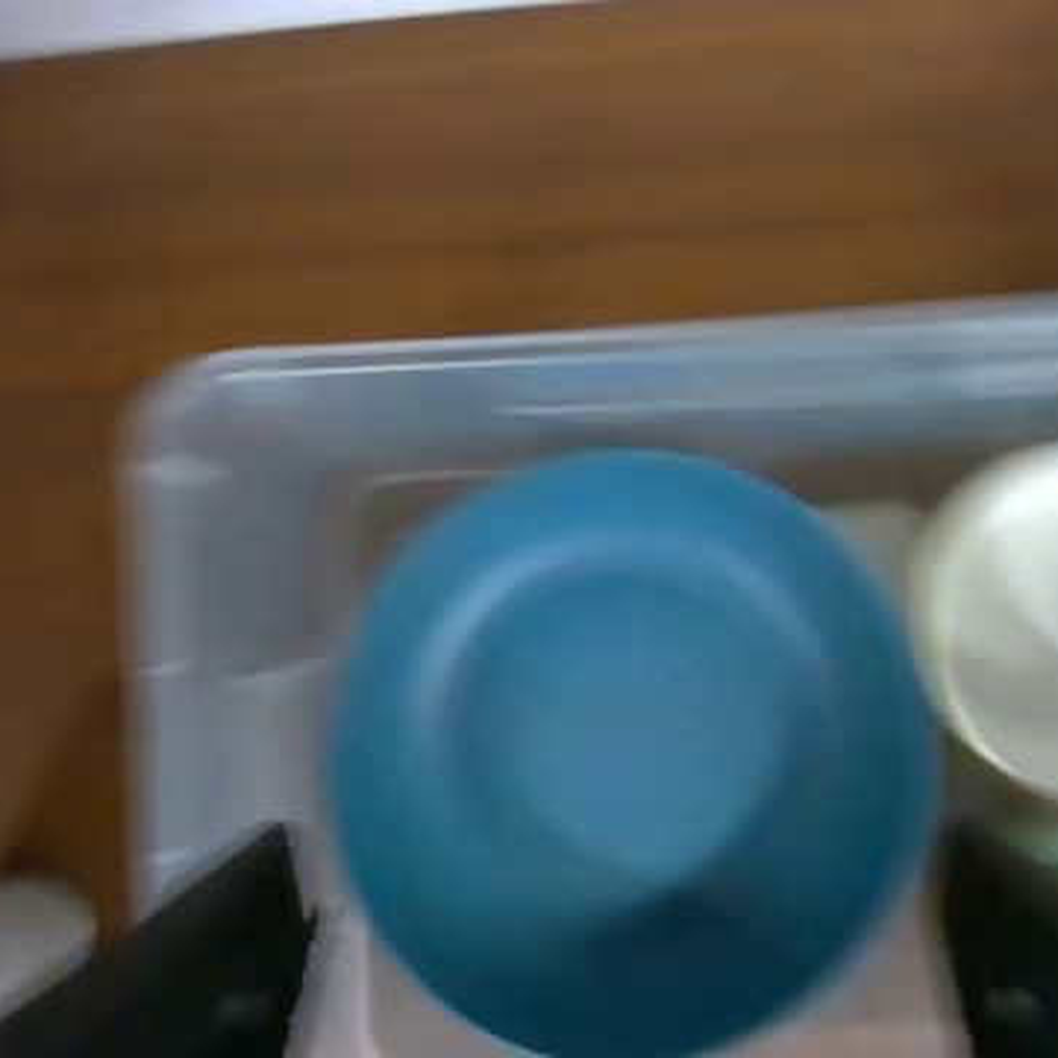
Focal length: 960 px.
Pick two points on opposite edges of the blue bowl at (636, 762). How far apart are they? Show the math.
True size ≈ 20.2 cm
Opposite edges: (412, 970), (840, 542)
Size in the image = √((840 - 412)² + (970 - 542)²) = 605 px
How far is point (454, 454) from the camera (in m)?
0.364
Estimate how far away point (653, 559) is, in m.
0.362
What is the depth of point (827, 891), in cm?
33.3
